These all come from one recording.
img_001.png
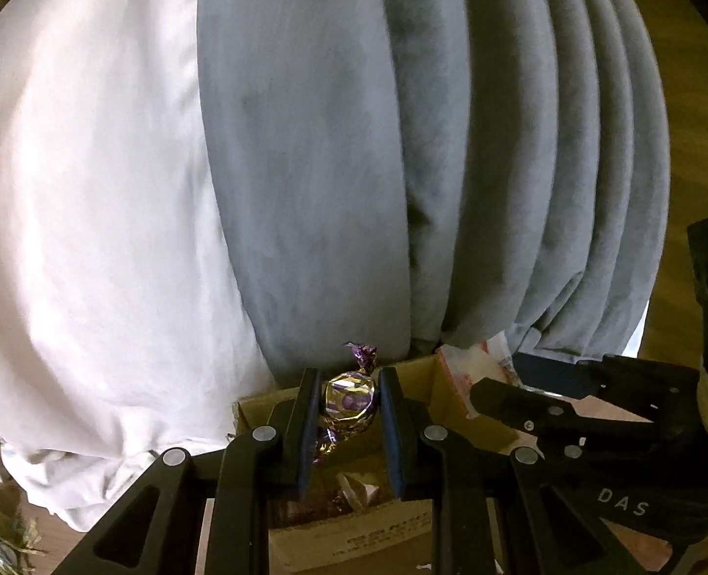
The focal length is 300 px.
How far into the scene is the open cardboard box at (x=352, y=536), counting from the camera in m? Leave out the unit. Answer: 0.177
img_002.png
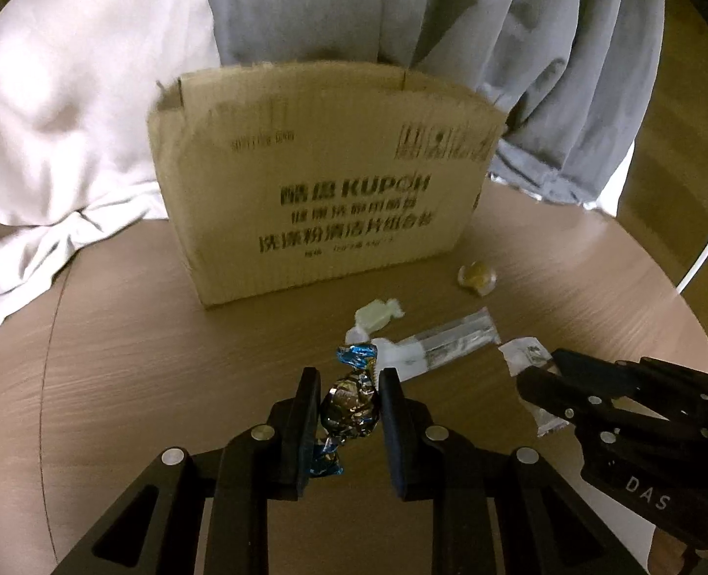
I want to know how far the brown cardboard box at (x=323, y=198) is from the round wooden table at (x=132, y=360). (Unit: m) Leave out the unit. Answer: 0.176
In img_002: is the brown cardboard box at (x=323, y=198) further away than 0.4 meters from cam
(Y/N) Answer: N
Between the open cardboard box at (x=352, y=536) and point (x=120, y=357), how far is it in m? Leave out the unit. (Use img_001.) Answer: 0.232
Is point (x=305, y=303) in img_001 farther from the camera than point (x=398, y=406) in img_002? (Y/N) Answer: Y
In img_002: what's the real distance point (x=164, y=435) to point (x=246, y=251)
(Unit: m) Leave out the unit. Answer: 0.129
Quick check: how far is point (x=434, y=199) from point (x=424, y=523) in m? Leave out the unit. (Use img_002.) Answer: 0.215
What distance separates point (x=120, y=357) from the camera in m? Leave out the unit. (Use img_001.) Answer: 0.181
